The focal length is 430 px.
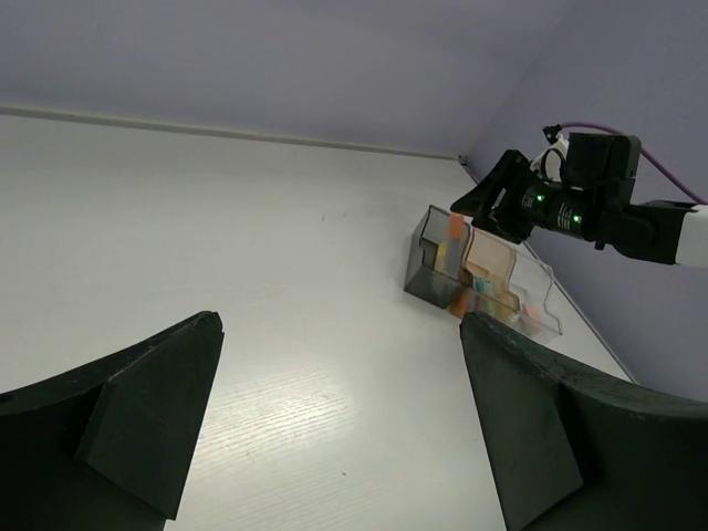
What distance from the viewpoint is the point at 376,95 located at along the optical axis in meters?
0.84

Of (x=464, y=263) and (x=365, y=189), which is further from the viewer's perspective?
(x=365, y=189)

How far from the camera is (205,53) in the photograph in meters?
0.65

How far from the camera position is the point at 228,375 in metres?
0.45

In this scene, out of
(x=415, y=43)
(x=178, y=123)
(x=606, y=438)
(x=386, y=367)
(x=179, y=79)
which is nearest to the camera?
(x=606, y=438)

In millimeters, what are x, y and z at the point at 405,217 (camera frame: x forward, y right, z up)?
(780, 87, 98)

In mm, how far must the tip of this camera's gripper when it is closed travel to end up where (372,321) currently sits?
438

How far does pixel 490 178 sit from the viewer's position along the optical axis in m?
0.59

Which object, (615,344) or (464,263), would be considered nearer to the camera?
(464,263)

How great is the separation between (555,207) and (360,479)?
377mm

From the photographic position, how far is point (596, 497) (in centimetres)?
6.8

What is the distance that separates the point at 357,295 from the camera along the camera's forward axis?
604 mm

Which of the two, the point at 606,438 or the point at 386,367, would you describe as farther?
the point at 386,367

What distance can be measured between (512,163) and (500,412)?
518mm

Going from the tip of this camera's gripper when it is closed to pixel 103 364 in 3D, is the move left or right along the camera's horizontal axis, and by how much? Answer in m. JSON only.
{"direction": "left", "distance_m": 0.051}

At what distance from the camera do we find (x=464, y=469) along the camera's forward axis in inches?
19.48

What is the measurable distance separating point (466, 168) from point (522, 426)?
3.367ft

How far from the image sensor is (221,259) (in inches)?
21.46

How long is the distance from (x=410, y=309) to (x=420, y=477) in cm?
23.6

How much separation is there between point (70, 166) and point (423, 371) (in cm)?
52.1

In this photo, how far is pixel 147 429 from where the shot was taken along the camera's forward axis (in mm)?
99

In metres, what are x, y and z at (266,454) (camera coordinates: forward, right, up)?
(0.415, -0.088, -0.175)

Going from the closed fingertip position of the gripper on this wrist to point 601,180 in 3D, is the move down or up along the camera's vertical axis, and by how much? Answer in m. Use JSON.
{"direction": "up", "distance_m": 0.113}

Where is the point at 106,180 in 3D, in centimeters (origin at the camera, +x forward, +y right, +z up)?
(55.2, -32.2, 11.7)

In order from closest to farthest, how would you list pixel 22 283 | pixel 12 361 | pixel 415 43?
pixel 12 361 → pixel 22 283 → pixel 415 43

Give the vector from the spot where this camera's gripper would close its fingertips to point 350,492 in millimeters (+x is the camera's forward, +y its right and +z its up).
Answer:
(276, -1, -202)

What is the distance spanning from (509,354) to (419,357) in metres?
0.49
